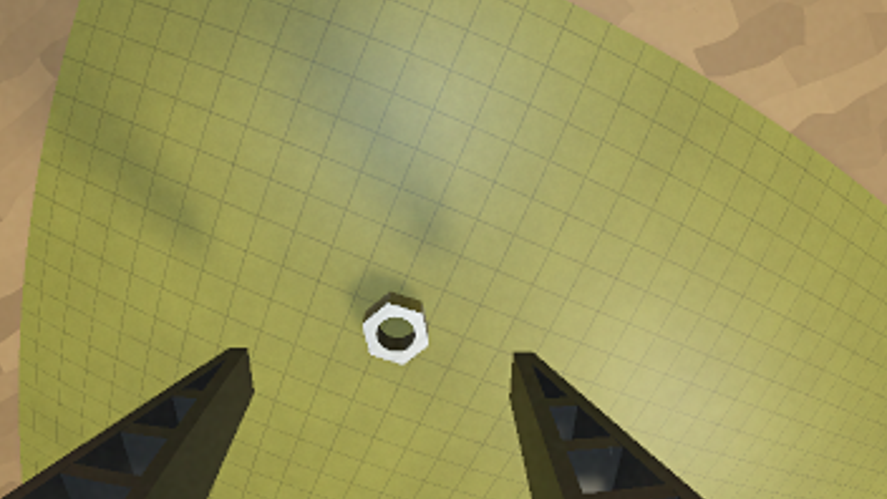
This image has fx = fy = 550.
**How far must the end effector move forward until its tips are level with the nut?
1: 3 centimeters
2: 6 centimeters
3: 1 centimeter
4: 13 centimeters**
1

